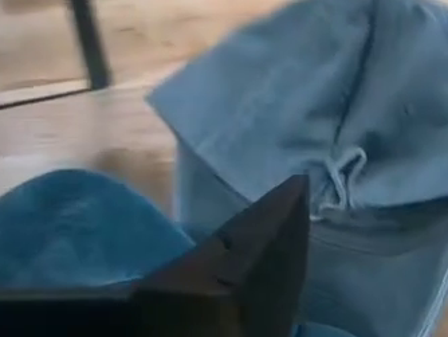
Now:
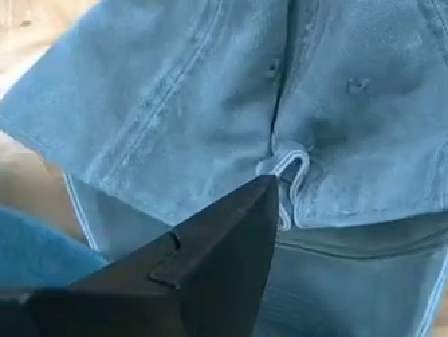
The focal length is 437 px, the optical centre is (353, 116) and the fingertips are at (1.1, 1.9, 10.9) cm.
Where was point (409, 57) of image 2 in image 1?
[445, 98]
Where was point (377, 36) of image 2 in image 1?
[424, 80]
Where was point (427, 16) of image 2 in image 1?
out of view
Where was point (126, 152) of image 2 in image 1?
[227, 141]
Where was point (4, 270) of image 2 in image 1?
[109, 224]
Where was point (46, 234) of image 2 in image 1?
[142, 203]
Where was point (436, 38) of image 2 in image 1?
out of view
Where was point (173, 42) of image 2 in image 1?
[276, 67]
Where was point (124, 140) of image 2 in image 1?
[228, 131]
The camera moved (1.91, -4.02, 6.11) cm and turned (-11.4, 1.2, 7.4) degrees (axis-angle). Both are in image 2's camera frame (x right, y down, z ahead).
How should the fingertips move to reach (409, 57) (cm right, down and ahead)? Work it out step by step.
In image 1: (445, 98)
Lens distortion: small
Without the rotation = (445, 98) rotated by (11.4, -1.2, -7.4) degrees = (429, -2)
Shift in y = -2 - 57 = -59 px
Pixels from centre = -2 - 116 = -118 px
Depth = (focal length · move down - pixels from centre · move ahead) / shift = (437 · (-4.02) - (-118) · 6.11) / (-59) = (-1756.74 - (-720.98)) / (-59) = -1035.76 / (-59) = 17.6 cm
Right of the camera = (x - centre x) · depth / focal length = (409 - 353) · 17.6 / 437 = 2.3 cm
Down from the camera = (y - centre y) · depth / focal length = (57 - 116) · 17.6 / 437 = -2.4 cm
Offset = (right, down, depth) - fingertips = (2.3, -2.4, 17.6) - (1.1, 1.9, 10.9) = (1.2, -4.3, 6.7) cm
Would closing now pinch that exact spot? no
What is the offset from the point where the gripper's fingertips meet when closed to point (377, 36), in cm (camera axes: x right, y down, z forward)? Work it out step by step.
In image 1: (424, 80)
Lens distortion: small
Without the rotation = (424, 80) rotated by (11.4, -1.2, -7.4) degrees = (406, -18)
Shift in y = -18 - 36 = -54 px
Pixels from centre = -18 - 116 = -134 px
Depth = (focal length · move down - pixels from centre · move ahead) / shift = (437 · (-4.02) - (-134) · 6.11) / (-54) = (-1756.74 - (-818.74)) / (-54) = -938 / (-54) = 17.4 cm
Right of the camera = (x - centre x) · depth / focal length = (377 - 353) · 17.4 / 437 = 1.0 cm
Down from the camera = (y - centre y) · depth / focal length = (36 - 116) · 17.4 / 437 = -3.2 cm
Offset = (right, down, depth) - fingertips = (1.0, -3.2, 17.4) - (1.1, 1.9, 10.9) = (-0.1, -5.1, 6.5) cm
Would closing now pinch that exact spot? no
